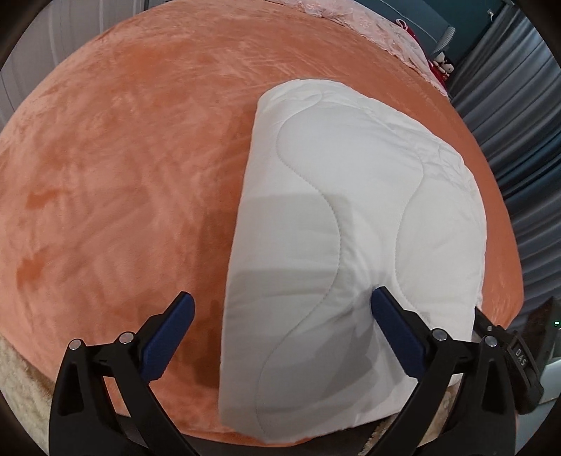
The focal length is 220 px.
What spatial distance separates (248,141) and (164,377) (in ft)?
0.767

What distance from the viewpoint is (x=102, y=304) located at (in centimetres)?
11.6

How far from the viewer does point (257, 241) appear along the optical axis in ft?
0.410

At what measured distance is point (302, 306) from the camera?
0.108 meters

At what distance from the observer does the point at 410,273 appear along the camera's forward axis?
0.128 metres

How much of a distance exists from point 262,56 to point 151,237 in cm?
36.7

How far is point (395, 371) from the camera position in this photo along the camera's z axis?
0.096 m

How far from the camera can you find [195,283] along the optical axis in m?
0.149

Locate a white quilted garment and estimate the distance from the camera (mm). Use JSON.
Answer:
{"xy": [351, 218], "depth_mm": 131}

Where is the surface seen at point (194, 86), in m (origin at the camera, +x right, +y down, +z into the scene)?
(-0.112, -0.186, 0.225)

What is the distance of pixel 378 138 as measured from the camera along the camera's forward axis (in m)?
0.164

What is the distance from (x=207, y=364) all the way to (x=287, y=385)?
2.84 inches

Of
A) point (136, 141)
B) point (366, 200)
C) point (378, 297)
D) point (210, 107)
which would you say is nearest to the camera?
point (378, 297)

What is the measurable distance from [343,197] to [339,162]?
0.028 meters

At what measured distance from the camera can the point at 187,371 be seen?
12.4 cm

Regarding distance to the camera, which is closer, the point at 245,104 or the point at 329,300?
the point at 329,300

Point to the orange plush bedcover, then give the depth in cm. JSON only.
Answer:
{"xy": [123, 168], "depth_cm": 15.9}

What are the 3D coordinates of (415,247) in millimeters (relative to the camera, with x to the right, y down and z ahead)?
(100, 14, 135)

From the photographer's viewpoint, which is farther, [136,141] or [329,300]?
[136,141]
